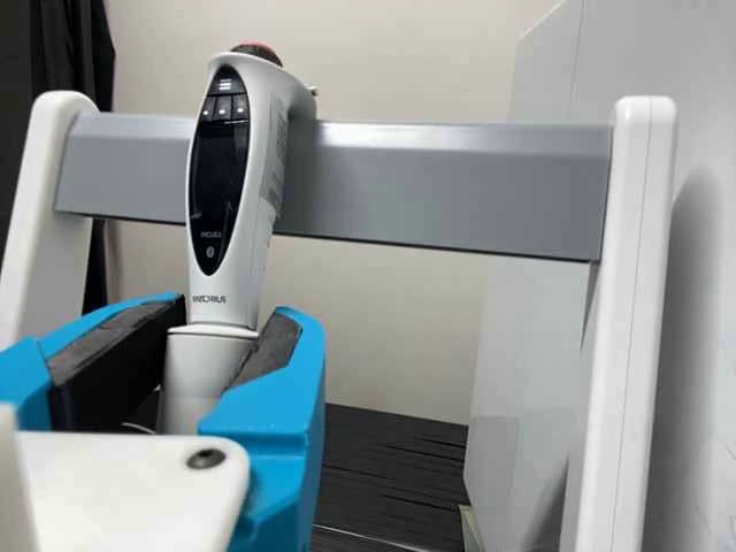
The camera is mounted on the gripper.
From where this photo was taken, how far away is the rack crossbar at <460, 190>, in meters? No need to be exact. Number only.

0.20

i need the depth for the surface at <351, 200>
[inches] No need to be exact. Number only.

8

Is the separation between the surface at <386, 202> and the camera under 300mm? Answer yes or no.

yes

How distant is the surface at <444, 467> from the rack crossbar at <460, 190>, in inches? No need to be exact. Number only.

20

